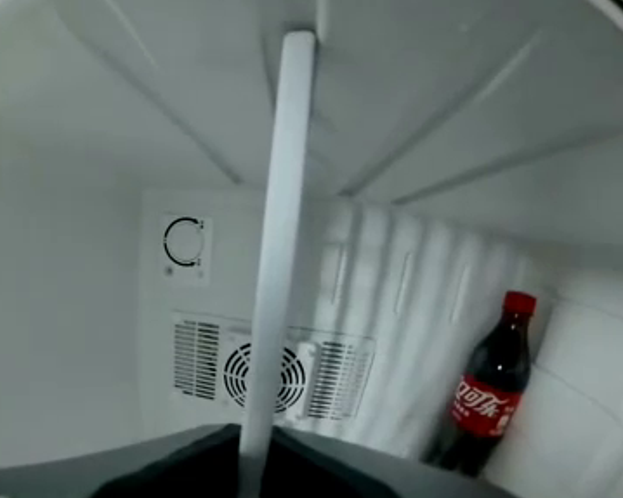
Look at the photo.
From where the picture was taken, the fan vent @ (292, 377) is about 228 millimetres away.
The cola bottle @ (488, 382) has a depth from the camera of 199 millimetres.
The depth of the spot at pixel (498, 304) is 246 millimetres.
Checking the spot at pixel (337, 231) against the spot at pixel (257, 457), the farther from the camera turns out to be the spot at pixel (337, 231).
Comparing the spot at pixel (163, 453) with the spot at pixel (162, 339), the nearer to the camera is the spot at pixel (163, 453).
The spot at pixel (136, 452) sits 56 millimetres from the camera.
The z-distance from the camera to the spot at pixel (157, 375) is 227 millimetres.
